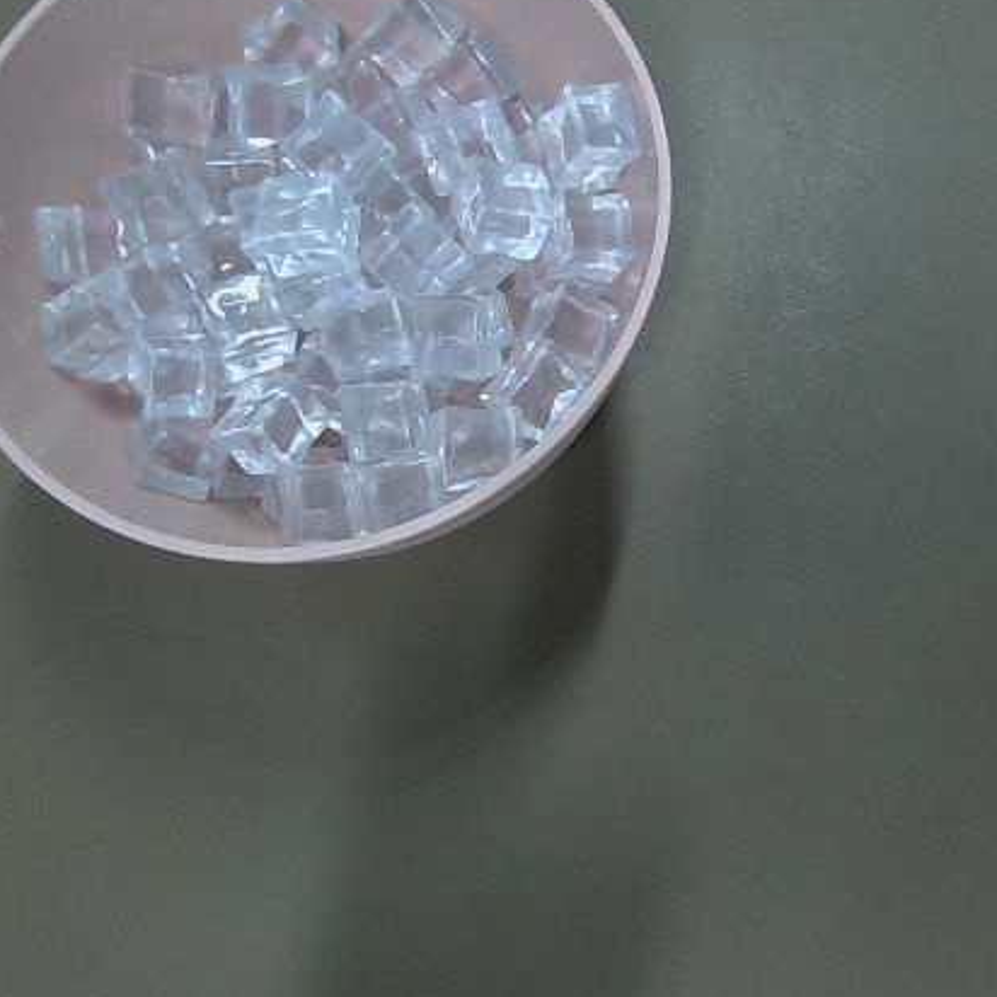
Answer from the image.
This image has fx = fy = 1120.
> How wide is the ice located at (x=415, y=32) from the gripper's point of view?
29mm
